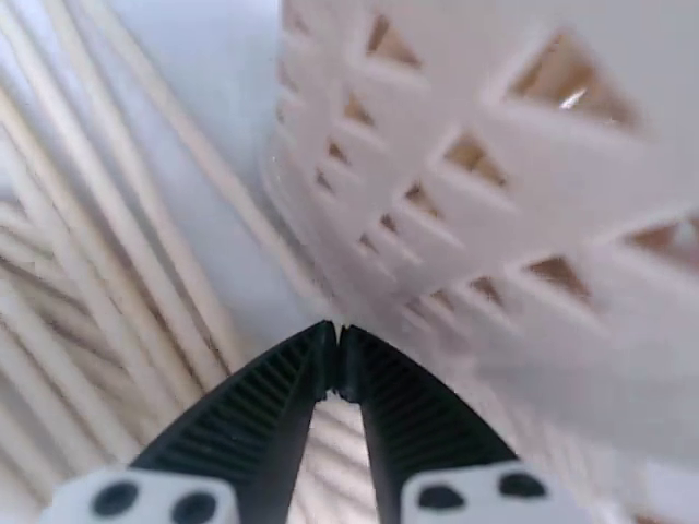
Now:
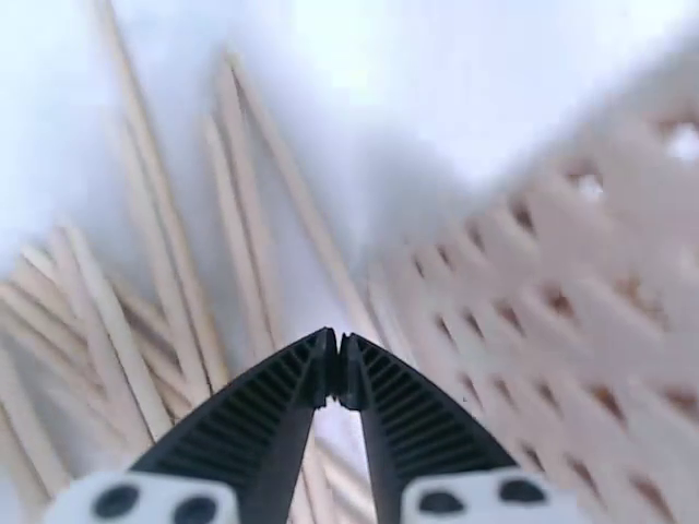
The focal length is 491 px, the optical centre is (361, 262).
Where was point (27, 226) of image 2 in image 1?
out of view
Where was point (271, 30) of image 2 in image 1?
out of view
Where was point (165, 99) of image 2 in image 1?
out of view
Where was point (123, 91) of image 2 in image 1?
out of view
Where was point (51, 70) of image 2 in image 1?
out of view
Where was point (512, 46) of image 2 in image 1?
out of view
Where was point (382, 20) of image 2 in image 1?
out of view
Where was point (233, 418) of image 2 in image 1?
on the gripper
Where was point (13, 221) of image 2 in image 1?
out of view
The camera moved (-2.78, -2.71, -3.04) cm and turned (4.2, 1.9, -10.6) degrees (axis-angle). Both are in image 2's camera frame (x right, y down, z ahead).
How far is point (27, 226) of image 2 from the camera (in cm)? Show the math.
Same point in image 1: out of view, so can't triangulate
Depth ≈ 14.6 cm
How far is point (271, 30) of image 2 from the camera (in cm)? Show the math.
Same point in image 1: out of view, so can't triangulate
Depth ≈ 17.0 cm
